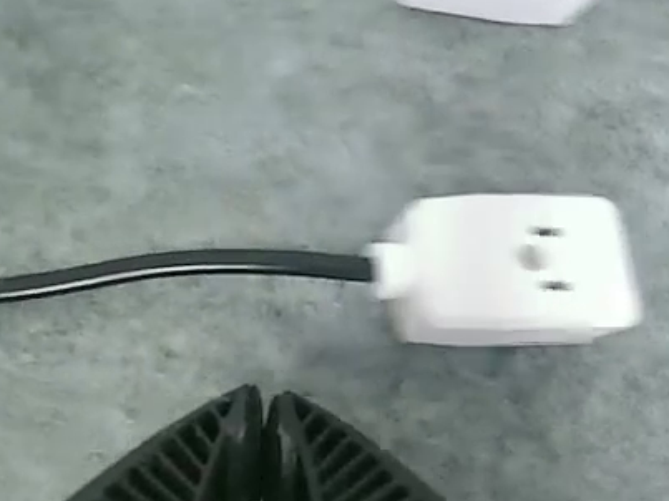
- Which one is closer to the lens, the surface at (651, 97) or the surface at (120, 78), in this image?
= surface at (120, 78)
- Which one is closer to the lens, the surface at (362, 27) or the surface at (590, 234), in this image?
= surface at (590, 234)
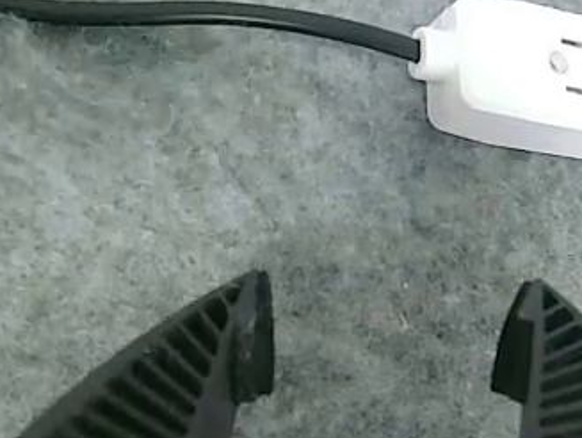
- Which one is closer to the lens, the surface at (164, 235) or the surface at (230, 332), in this image?
= surface at (230, 332)
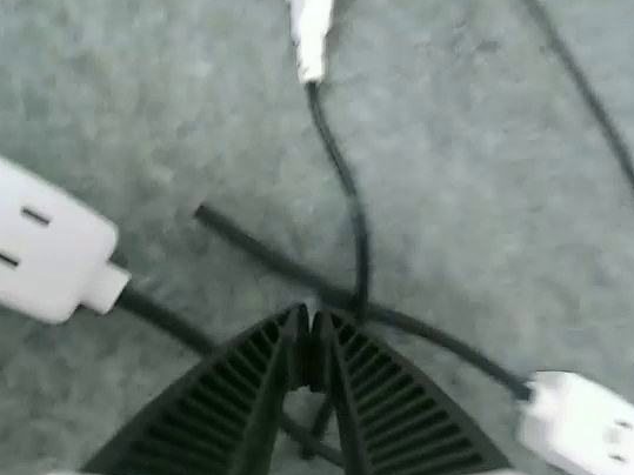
- Which one is closer to the lens, the surface at (260, 376) or the surface at (115, 400), in this image?
= surface at (260, 376)
